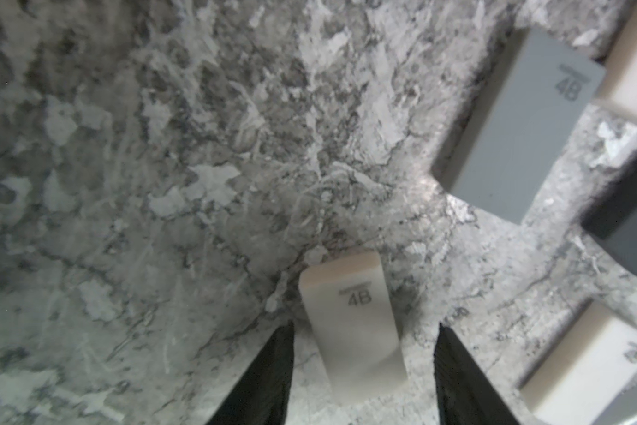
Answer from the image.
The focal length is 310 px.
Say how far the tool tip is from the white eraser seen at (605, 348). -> About 8.4cm from the white eraser seen at (605, 348).
